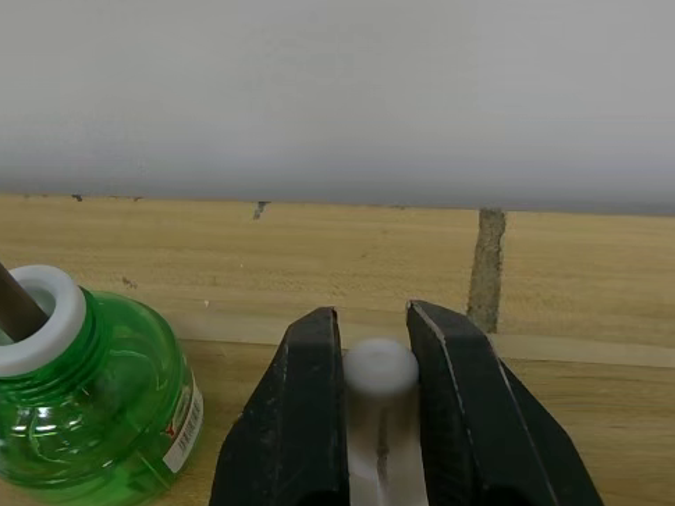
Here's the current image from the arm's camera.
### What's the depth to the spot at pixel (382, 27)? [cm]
18.8 cm.

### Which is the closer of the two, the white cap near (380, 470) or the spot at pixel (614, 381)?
The white cap near (380, 470).

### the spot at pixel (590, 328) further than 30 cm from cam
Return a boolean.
False

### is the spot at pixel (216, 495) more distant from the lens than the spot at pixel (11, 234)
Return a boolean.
False

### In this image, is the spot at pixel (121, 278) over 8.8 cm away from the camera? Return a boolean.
True

